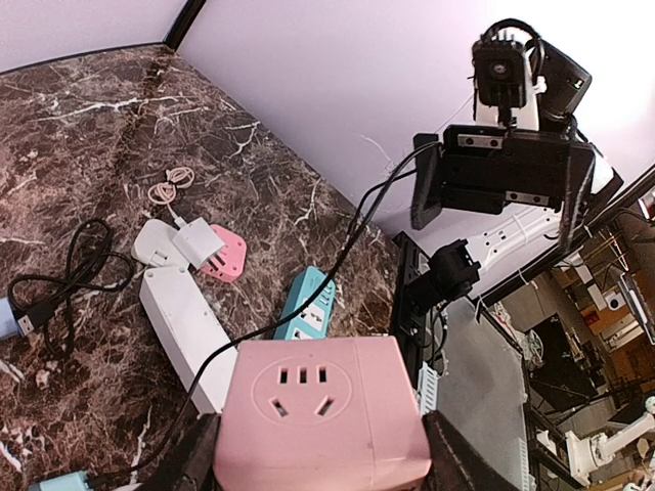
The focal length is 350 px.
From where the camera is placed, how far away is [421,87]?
64.1 centimetres

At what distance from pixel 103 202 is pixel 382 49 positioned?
57.6 centimetres

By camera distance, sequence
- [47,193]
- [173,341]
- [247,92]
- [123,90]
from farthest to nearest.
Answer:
[247,92] → [123,90] → [47,193] → [173,341]

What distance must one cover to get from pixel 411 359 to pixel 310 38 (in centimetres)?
65.0

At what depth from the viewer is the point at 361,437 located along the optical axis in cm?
8.4

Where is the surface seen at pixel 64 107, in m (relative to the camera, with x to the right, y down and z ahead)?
(-0.348, -0.191, 0.369)

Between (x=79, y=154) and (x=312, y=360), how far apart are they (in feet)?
1.322

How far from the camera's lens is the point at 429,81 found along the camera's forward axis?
2.067ft

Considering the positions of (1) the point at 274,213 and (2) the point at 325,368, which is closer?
(2) the point at 325,368

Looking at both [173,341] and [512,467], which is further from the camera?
[512,467]

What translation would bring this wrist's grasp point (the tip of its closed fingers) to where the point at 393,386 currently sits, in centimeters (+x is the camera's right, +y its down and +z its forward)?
(2.1, -1.1, 0.9)

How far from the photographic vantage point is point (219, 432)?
8.4 cm

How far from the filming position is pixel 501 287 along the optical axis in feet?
2.673

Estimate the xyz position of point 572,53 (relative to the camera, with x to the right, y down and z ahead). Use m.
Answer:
(0.509, -0.387, 0.501)

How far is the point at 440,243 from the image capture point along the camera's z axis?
31.90 inches

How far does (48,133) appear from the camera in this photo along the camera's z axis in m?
0.331

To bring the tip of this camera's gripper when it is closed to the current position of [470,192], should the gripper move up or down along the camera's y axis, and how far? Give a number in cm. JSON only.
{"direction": "up", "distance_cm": 9.7}

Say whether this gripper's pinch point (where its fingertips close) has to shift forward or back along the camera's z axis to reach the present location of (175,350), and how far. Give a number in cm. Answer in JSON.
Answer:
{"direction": "forward", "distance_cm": 17.8}

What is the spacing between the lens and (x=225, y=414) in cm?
9.1

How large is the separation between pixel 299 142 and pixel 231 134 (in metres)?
0.214

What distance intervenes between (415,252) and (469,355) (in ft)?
0.875

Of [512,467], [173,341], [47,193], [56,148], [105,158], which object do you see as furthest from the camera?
[512,467]

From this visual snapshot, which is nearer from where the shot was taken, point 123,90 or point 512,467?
point 123,90

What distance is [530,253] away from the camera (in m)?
0.745

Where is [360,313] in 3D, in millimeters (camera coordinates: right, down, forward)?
(64, 102, 532)

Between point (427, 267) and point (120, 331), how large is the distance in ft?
2.166

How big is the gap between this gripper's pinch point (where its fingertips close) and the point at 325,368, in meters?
0.024
